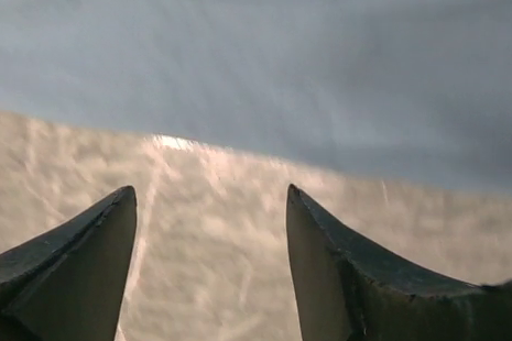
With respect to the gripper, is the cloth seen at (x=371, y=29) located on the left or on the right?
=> right
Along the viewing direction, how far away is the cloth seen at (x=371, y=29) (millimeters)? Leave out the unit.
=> 188
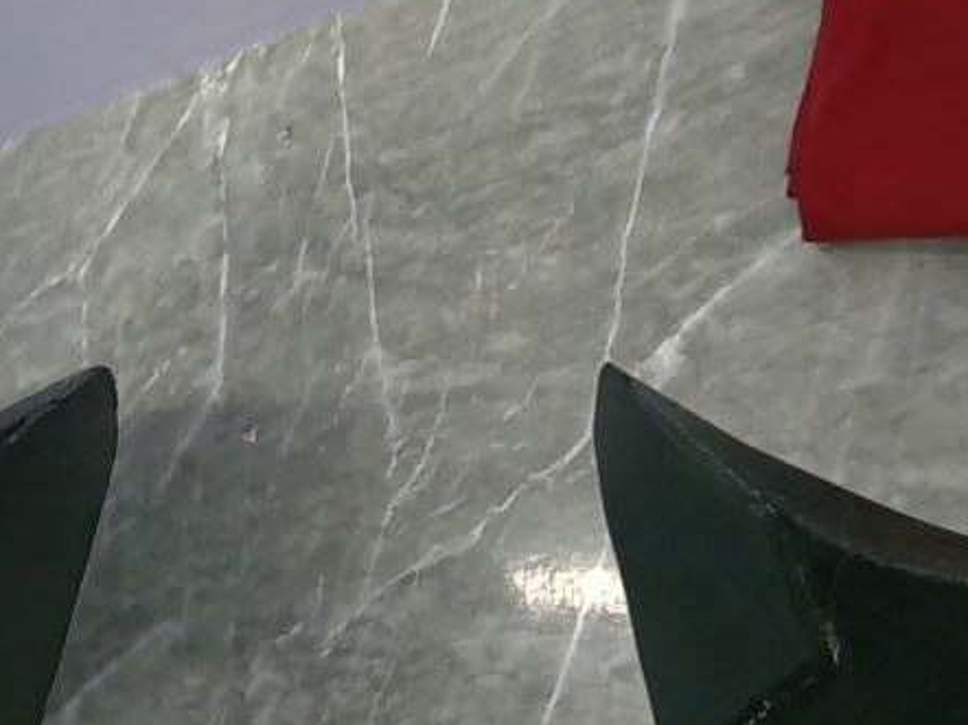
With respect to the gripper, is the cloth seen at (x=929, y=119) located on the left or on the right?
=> right
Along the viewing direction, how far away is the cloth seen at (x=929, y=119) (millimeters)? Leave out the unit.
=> 330
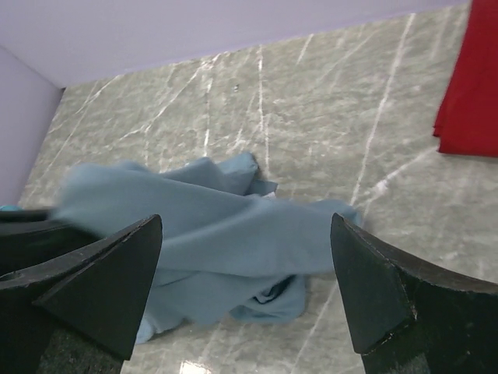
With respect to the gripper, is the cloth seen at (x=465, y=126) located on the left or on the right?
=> right
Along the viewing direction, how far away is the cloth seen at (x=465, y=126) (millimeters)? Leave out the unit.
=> 330
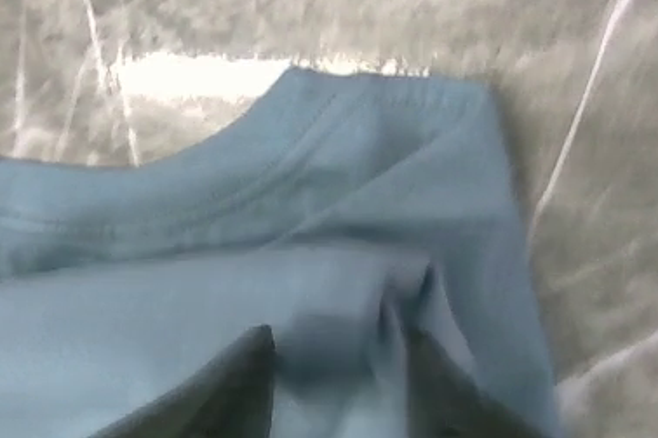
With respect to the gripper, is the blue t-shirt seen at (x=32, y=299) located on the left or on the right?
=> left
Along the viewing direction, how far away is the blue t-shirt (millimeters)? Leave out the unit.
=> 250
